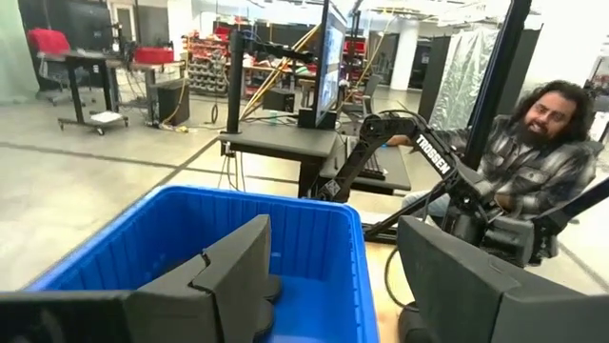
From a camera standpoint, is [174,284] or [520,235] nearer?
[174,284]

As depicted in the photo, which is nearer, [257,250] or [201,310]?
[201,310]

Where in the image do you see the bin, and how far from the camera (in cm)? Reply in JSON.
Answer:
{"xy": [315, 237], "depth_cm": 63.1}

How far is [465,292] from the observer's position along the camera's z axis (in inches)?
2.70

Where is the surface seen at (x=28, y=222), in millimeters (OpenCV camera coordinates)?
(-1998, 346, 2180)

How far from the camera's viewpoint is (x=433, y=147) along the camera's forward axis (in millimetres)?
636

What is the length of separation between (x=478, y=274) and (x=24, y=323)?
75 millimetres

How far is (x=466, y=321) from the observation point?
69mm

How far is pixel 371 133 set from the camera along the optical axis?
0.71 meters

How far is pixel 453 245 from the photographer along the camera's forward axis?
0.264ft

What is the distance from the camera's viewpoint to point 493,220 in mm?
556

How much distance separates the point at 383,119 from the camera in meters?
0.69

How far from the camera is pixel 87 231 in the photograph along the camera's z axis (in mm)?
2153

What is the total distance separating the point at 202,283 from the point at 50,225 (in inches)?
110.78

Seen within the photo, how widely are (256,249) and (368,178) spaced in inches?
47.12

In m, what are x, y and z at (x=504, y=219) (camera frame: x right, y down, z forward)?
(0.357, 0.082, 0.552)

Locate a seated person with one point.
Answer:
(532, 151)

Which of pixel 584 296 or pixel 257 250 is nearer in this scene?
pixel 584 296

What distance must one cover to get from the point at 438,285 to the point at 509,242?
1.862 ft
